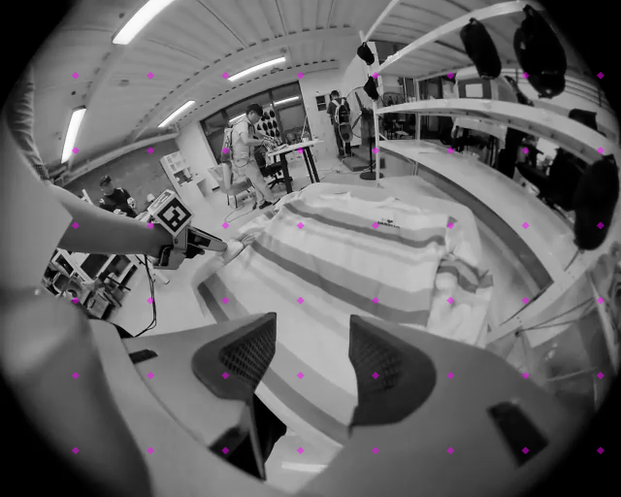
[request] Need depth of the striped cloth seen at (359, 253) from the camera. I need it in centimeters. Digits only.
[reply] 28.6
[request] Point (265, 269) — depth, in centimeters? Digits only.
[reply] 30.6
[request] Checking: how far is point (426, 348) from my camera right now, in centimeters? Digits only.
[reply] 4.1
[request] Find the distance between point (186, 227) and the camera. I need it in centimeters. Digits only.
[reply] 25.3
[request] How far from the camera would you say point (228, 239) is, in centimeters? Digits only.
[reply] 179.5
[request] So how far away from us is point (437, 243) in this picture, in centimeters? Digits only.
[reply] 22.8
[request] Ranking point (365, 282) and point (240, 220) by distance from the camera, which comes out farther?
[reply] point (240, 220)
